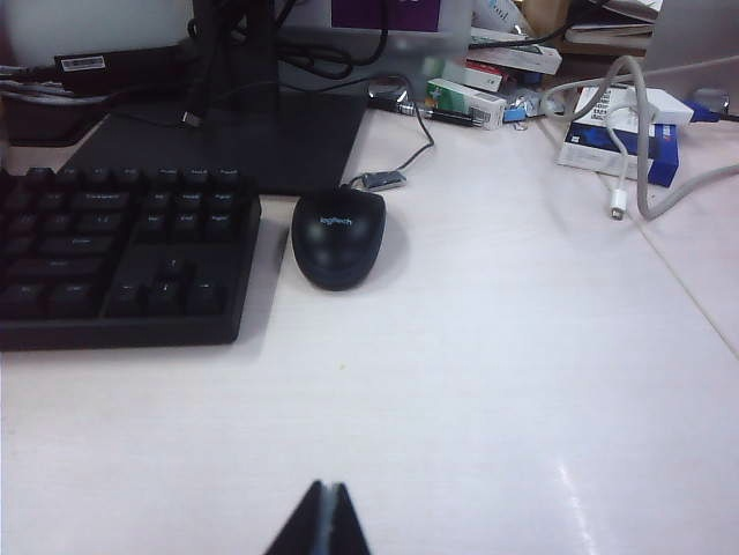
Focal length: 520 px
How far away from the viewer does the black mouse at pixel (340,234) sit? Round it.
Around 13 inches.
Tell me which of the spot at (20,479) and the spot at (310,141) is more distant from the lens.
The spot at (310,141).
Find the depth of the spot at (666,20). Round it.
Around 22 inches.
